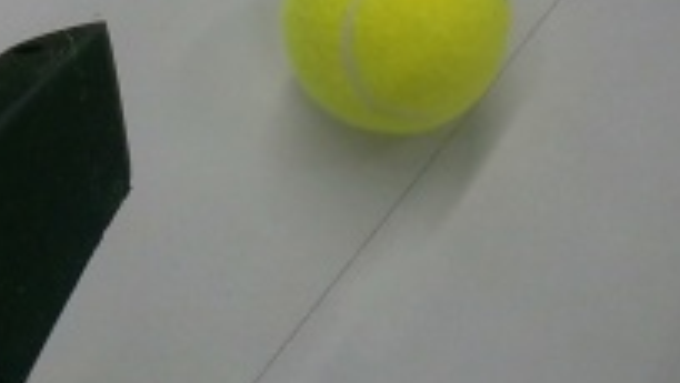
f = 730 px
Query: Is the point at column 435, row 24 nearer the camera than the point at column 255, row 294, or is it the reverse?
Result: The point at column 435, row 24
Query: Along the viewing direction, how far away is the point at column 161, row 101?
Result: 0.234 m
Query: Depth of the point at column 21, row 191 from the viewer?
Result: 0.077 m
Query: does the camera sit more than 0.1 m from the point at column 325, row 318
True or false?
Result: True
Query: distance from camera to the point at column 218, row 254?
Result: 0.214 m
